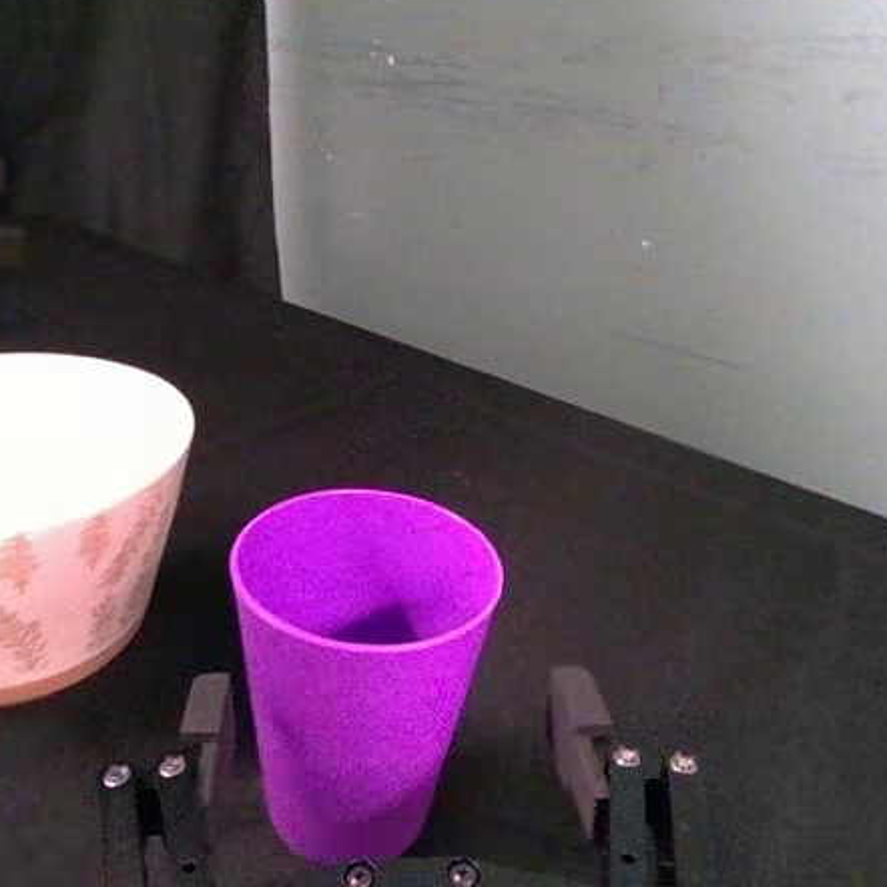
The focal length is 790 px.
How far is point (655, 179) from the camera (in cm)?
69.3
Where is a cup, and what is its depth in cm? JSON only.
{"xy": [366, 586], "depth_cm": 23.0}
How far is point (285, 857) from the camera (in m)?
0.212
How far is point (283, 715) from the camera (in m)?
0.184
